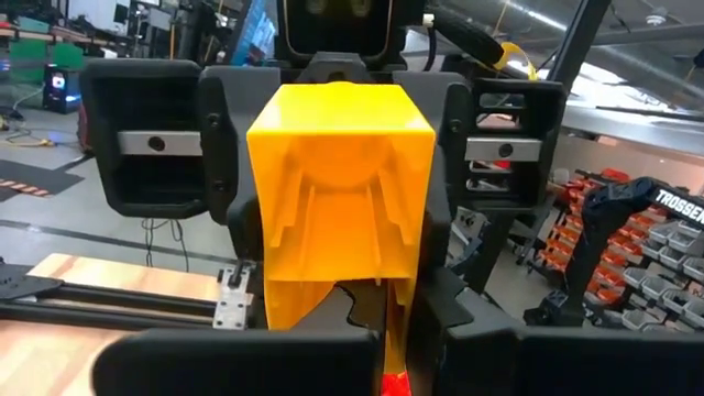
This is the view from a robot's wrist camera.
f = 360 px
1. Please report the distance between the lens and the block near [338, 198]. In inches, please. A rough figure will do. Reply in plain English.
The distance from the camera to the block near [338, 198] is 3in.
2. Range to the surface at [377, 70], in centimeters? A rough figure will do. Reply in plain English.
The surface at [377, 70] is at a depth of 16cm.
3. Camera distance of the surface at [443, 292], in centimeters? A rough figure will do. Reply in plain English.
The surface at [443, 292] sits 7cm from the camera.
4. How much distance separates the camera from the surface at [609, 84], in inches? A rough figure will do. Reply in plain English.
The surface at [609, 84] sits 157in from the camera.
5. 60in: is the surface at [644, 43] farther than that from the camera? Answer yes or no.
Yes.
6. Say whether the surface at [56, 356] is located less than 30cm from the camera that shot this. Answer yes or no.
No.
